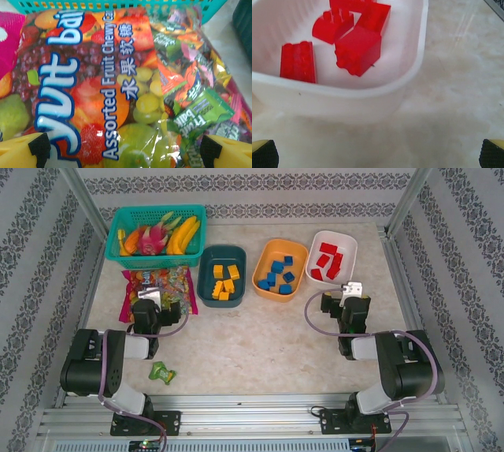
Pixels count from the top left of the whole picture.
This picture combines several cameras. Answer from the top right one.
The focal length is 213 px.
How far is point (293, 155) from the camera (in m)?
0.168
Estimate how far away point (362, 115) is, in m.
0.174
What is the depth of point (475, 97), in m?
0.217
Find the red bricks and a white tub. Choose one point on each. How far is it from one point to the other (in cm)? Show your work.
Red bricks: at (357, 49), depth ~ 20.7 cm
White tub: at (330, 95), depth ~ 13.2 cm
Gap across the image ~ 3.7 cm
Depth gap = 20.7 - 13.2 = 7.5 cm
Distance = sqrt(gap across the image**2 + depth gap**2) = sqrt(3.7**2 + 7.5**2) = 8.4 cm
